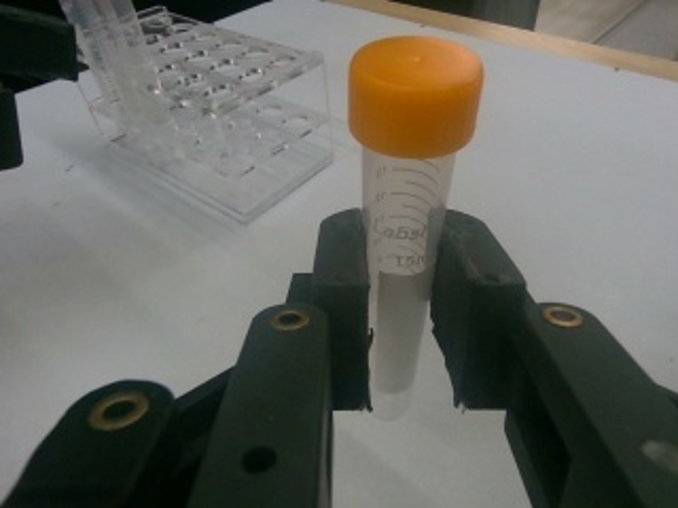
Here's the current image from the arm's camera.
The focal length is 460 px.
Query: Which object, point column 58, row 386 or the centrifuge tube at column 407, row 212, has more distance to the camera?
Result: Point column 58, row 386
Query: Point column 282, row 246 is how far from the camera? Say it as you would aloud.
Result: Twenty-six centimetres
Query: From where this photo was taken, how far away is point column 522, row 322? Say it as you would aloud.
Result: Seven centimetres
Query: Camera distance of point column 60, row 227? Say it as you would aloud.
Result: Twenty-eight centimetres
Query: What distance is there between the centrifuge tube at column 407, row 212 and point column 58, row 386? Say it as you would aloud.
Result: Twenty centimetres
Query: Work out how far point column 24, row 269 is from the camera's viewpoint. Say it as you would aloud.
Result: Twenty-six centimetres
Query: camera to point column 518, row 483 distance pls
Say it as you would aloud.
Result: Sixteen centimetres
